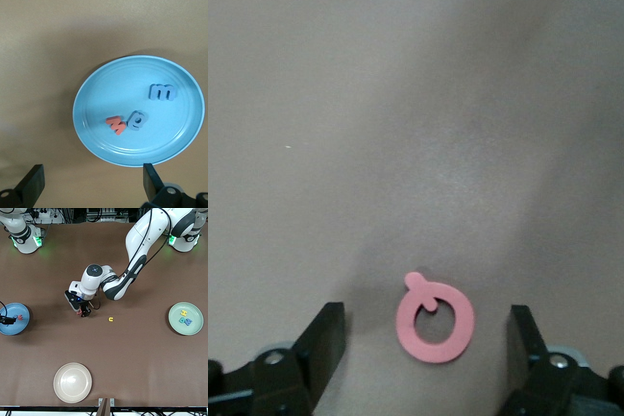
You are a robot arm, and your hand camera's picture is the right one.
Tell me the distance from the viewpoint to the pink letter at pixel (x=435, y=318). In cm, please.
16.1 centimeters
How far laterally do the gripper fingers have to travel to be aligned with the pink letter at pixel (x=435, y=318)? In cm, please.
right: 0.4 centimeters
